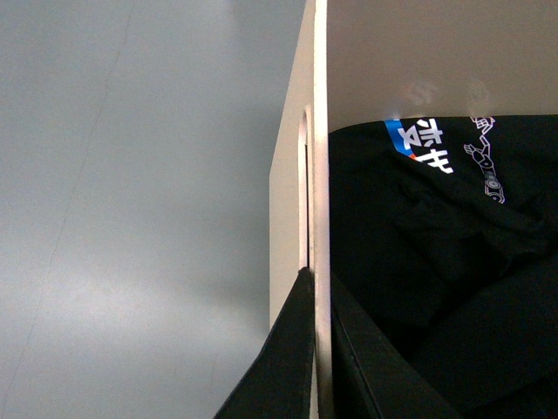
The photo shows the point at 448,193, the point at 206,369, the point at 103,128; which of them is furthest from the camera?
the point at 103,128

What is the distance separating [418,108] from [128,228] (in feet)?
1.102

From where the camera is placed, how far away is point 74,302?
0.383 m

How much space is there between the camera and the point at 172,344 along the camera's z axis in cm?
37.5

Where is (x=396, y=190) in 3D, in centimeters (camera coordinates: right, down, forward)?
(9.5, -1.9, 28.1)

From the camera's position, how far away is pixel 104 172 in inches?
16.93

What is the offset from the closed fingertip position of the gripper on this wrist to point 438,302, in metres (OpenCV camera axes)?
(0.108, 0.046, 0.152)

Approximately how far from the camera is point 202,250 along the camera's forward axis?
409 millimetres

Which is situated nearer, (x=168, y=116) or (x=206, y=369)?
(x=206, y=369)

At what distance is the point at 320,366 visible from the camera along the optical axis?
0.248 ft

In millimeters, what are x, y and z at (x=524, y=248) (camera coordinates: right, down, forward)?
(182, 25, 255)

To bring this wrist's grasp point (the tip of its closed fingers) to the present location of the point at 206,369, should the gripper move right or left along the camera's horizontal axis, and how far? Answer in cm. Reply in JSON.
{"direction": "left", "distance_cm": 8.7}

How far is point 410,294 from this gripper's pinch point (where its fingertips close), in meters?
0.185

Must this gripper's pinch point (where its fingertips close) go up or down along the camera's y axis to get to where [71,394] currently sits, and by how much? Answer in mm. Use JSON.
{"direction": "down", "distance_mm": 166}

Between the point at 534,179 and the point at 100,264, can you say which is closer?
the point at 534,179

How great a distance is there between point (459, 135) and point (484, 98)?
0.036 m

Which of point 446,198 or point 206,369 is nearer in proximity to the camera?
point 446,198

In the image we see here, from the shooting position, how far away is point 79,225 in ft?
1.344

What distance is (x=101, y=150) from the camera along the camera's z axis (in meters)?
0.438

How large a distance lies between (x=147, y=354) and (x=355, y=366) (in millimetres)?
365

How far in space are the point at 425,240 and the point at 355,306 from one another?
0.687 ft

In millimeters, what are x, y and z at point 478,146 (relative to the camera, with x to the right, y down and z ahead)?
(163, -56, 283)

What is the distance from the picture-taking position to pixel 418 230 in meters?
0.267

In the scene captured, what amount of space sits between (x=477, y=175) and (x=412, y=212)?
65 mm

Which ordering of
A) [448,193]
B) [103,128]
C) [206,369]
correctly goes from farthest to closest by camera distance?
[103,128]
[206,369]
[448,193]

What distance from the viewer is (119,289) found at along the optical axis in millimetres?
391

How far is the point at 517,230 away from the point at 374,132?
0.432 feet
